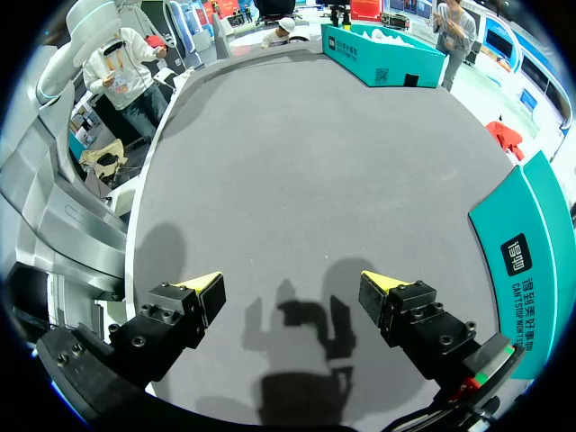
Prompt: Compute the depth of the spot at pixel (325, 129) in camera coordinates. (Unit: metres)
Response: 0.345 metres

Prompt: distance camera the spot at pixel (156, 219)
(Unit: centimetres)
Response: 30.6 centimetres

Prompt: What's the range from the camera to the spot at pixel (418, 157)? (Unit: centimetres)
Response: 28.7 centimetres

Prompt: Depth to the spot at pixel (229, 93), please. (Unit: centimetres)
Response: 48.8 centimetres

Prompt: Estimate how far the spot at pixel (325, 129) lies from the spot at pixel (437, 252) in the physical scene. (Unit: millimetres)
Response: 294 millimetres

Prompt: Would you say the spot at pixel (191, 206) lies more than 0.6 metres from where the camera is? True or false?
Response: false

